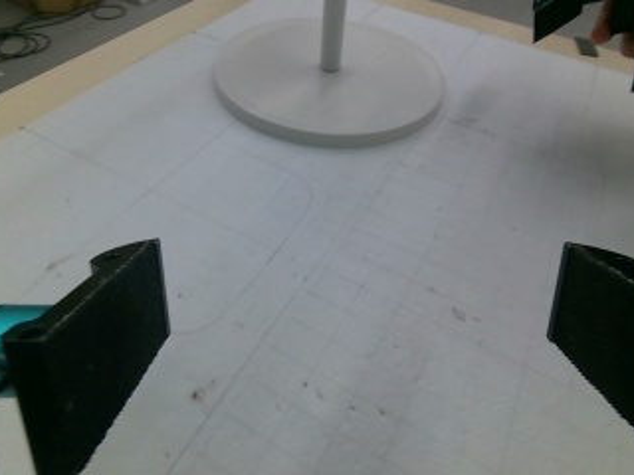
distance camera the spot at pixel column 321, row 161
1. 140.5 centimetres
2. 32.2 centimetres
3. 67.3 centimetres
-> 2
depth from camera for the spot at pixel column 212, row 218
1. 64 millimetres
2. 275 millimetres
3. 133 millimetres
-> 2
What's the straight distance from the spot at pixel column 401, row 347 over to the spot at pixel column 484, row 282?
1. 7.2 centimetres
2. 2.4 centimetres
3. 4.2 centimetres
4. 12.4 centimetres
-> 1
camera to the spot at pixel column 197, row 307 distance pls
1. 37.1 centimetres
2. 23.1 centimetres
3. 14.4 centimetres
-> 2
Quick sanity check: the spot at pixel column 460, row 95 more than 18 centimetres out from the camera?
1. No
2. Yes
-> 2
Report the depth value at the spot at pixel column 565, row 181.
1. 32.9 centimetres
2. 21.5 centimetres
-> 1
